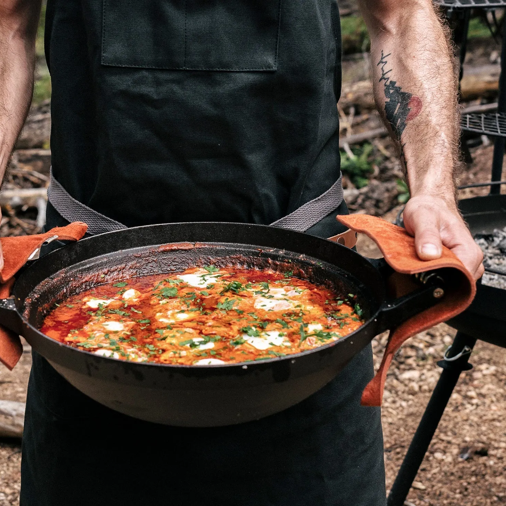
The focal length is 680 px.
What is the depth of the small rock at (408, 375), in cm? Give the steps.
Edges: (398, 375), (420, 375)
True size ≈ 15.3 cm
Apparent size = 420 − 398 = 22 px
Depth = focal length × true size / apparent size = 680 × 15.3 / 22 = 472.9 cm
